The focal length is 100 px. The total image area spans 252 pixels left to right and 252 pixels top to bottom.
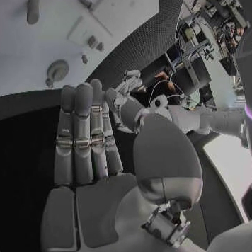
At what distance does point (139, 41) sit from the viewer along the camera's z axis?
0.330m

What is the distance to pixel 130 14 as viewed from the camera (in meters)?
0.181

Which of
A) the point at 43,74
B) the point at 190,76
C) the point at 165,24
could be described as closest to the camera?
the point at 43,74

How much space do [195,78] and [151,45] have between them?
989 millimetres

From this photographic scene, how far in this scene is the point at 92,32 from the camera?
0.573 feet

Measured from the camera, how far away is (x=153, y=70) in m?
1.339

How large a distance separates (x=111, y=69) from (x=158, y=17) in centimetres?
28.0

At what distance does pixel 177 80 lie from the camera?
3.795ft

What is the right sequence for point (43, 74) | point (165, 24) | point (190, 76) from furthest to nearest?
1. point (190, 76)
2. point (165, 24)
3. point (43, 74)

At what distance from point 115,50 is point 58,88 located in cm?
23.1

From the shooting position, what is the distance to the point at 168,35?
379 millimetres

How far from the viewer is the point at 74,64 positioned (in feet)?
0.770

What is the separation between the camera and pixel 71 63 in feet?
0.725

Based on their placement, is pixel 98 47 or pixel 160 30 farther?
pixel 160 30

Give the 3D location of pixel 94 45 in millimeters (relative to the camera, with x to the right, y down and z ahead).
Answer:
(-75, -154, 188)

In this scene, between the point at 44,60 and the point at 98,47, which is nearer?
the point at 44,60

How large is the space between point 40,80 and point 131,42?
32.9 cm

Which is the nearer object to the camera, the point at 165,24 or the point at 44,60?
the point at 44,60

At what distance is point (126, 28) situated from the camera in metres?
0.228

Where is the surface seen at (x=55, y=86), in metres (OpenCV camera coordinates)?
(-0.236, -0.102, 0.253)

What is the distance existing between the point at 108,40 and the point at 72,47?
110 millimetres

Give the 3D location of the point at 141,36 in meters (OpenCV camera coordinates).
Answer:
(0.064, -0.278, 0.305)

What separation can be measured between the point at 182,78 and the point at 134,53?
1052mm
